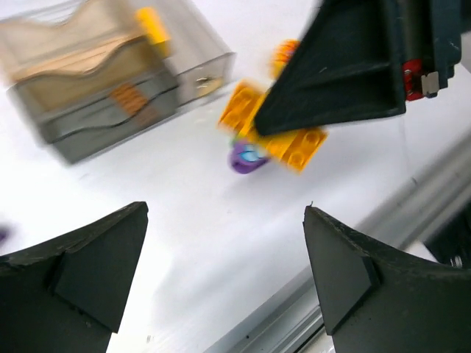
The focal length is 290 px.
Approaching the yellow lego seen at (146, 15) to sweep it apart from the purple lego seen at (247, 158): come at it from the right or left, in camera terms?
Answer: right
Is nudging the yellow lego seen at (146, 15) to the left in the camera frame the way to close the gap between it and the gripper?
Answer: no
